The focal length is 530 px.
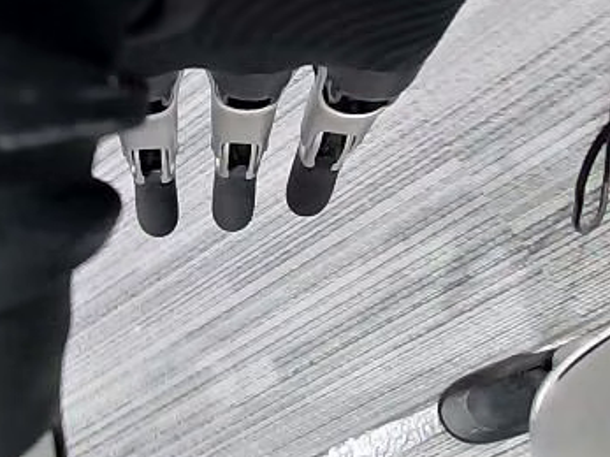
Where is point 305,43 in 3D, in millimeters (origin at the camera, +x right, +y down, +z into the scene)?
(0, -27, 81)

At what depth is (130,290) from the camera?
635 millimetres

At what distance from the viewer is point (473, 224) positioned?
22.53 inches

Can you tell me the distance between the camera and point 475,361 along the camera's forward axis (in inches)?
21.84

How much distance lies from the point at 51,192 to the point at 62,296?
14 mm

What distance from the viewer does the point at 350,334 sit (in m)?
0.578

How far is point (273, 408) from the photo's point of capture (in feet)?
1.910

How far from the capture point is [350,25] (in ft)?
0.260

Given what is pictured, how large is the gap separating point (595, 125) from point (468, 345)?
238 mm

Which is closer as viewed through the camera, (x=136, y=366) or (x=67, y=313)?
(x=67, y=313)

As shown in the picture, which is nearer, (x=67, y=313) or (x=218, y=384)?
(x=67, y=313)

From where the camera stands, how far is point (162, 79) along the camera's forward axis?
11.3 cm

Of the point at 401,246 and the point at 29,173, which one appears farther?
the point at 401,246

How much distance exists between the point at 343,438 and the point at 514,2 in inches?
18.79

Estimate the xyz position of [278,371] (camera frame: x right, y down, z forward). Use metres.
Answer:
(-0.030, 0.158, 0.586)

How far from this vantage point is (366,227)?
59.0cm

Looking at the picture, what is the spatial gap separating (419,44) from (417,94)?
521mm

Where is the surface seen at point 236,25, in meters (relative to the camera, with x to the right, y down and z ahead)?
(-0.009, -0.027, 0.070)

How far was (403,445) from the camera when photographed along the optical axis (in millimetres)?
555

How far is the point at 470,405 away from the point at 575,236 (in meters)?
0.186

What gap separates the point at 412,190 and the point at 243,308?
22.2 centimetres
